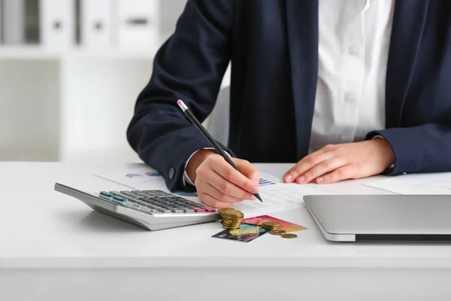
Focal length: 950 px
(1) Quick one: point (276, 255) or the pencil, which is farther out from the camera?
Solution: The pencil
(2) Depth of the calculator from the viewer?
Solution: 112 centimeters
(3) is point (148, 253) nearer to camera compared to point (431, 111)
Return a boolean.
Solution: True
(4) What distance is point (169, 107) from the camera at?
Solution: 160 centimeters
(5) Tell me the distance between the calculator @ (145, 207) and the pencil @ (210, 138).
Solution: 17 centimeters
